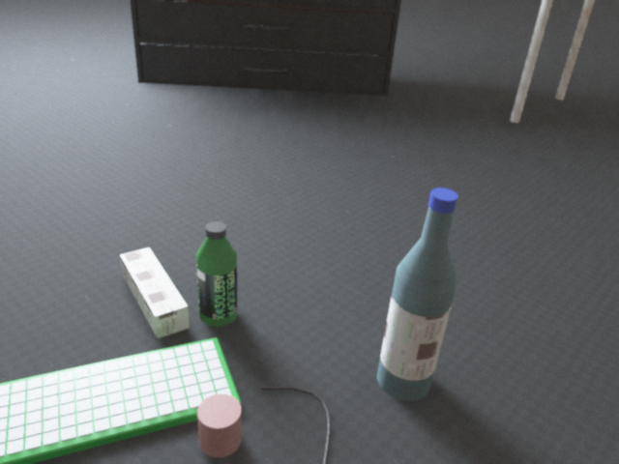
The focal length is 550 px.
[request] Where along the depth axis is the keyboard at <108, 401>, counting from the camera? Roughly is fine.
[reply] Around 702 mm.
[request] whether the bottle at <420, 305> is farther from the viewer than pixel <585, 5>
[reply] No.
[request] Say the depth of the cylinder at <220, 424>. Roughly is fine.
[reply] Around 636 mm.
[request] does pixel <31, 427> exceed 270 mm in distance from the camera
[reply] Yes.
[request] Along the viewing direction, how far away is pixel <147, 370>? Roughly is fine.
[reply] Around 747 mm.
